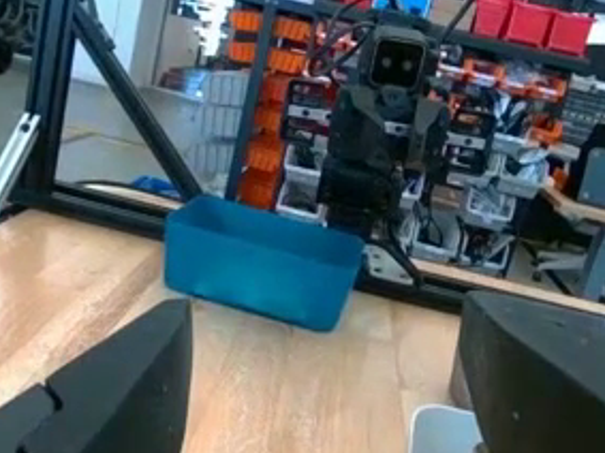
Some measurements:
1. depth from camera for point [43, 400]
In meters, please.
0.069 meters.
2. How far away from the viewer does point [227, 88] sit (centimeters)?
278.5 centimeters.
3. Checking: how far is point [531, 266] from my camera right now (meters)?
3.730 meters.
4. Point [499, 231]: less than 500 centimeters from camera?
Yep.
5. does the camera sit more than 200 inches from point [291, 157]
Nope.
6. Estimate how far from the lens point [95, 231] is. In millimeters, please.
757 millimeters.
